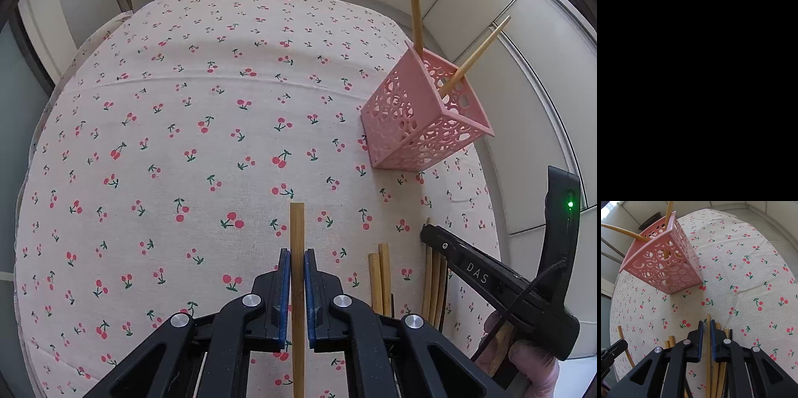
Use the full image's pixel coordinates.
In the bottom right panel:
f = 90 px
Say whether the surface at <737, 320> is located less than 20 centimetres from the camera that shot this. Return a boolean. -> true
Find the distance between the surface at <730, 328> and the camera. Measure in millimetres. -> Estimated at 113 millimetres.
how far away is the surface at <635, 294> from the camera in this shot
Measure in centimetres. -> Its depth is about 21.2 centimetres.
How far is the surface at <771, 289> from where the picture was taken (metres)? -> It's about 0.105 metres away.
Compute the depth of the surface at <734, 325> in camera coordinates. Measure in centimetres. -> Depth: 11.2 centimetres.
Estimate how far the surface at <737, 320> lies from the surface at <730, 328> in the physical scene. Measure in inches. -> I'd say 0.6 inches.
